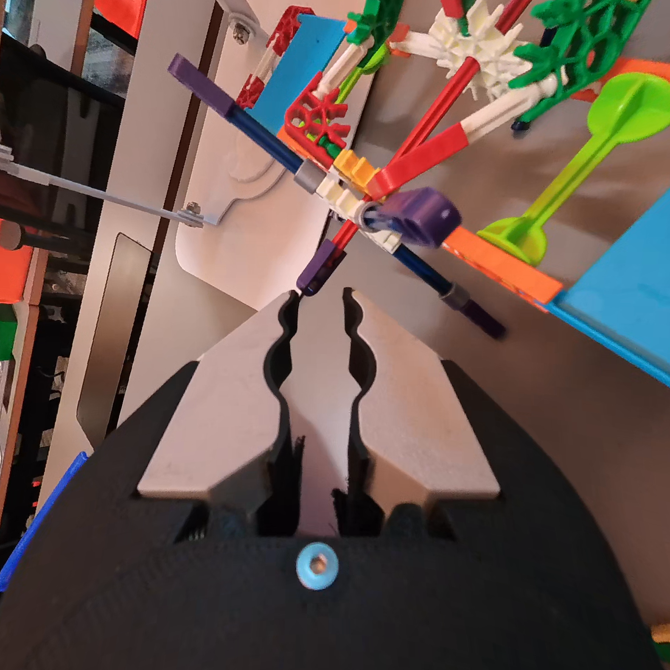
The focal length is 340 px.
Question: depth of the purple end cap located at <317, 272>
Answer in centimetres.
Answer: Around 12.8 cm.

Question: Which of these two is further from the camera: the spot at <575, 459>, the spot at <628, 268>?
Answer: The spot at <575, 459>.

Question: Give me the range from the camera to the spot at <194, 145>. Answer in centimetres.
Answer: Around 30.4 cm.

